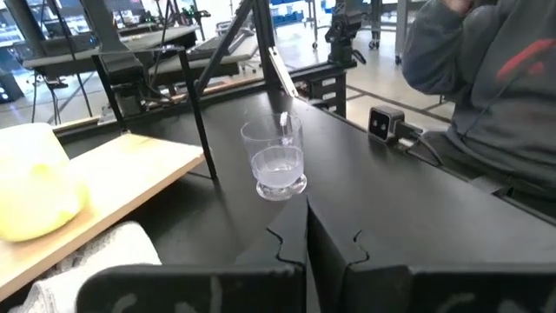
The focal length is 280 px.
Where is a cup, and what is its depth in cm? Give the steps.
Location: (265, 153)
Endpoints: (250, 162), (302, 152)
Apparent size = √((302 - 250)² + (162 - 152)²) = 53 px
Real size ≈ 6.3 cm
Distance = focal length · real size / apparent size = 280 · 6.3 / 53 = 33.3 cm
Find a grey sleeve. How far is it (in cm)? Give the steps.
Location: (450, 38)
Endpoints: (412, 26), (482, 60)
Apparent size = √((482 - 412)² + (60 - 26)²) = 78 px
Real size ≈ 16.4 cm
Distance = focal length · real size / apparent size = 280 · 16.4 / 78 = 58.9 cm
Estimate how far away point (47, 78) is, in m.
1.018
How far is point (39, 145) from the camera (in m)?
0.256
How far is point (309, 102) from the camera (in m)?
0.642
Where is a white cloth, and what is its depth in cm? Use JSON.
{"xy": [122, 247], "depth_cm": 28.8}
